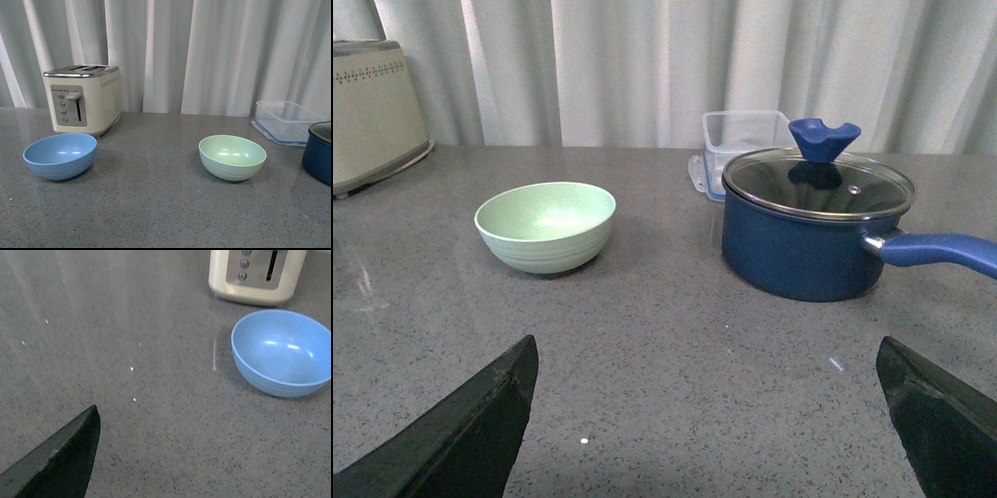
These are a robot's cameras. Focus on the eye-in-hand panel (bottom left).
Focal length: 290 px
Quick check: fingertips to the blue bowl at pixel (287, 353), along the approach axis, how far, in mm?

275

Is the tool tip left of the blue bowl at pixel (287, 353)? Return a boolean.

true

